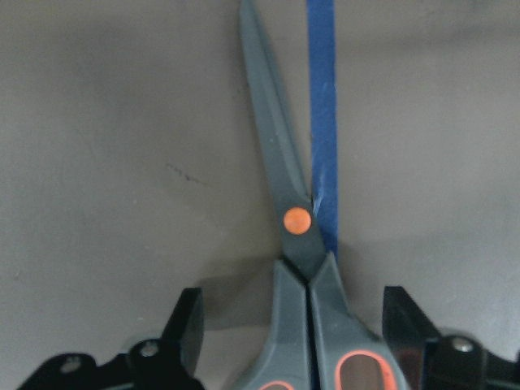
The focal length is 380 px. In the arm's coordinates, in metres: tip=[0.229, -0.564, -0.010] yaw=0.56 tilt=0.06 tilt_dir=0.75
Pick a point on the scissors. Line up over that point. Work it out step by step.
Scissors: pixel (317, 333)
Spot straight below the gripper: (291, 330)
Offset right in the image ≈ 0.008 m
Offset up in the image ≈ 0.007 m
Image right, in the arm's axes = (cos(yaw), sin(yaw)) = (cos(0.56), sin(0.56)) = (0.847, 0.531)
Image up, in the arm's axes = (-sin(yaw), cos(yaw)) = (-0.531, 0.847)
Move = offset right × image right + offset up × image up = 0.008 × (0.847, 0.531) + 0.007 × (-0.531, 0.847) = (0.003, 0.010) m
Goal = tip + move = (0.229, -0.564) + (0.003, 0.010) = (0.232, -0.554) m
Length of the move = √(0.003² + 0.010²) = 0.010 m
Lined up before moving (within 0.02 m)? 0.010 < 0.02, so yes
